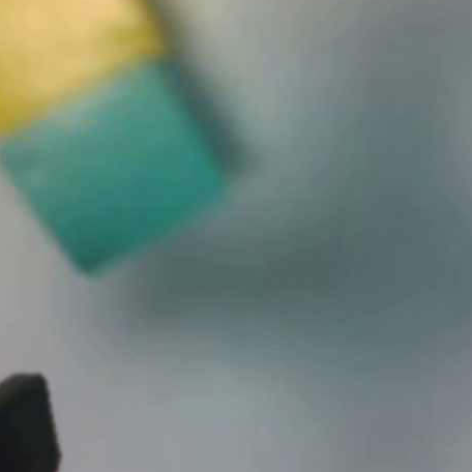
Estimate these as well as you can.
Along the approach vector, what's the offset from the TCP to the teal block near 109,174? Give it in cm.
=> 5.3 cm
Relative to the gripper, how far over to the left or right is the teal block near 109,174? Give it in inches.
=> left by 1.7 in
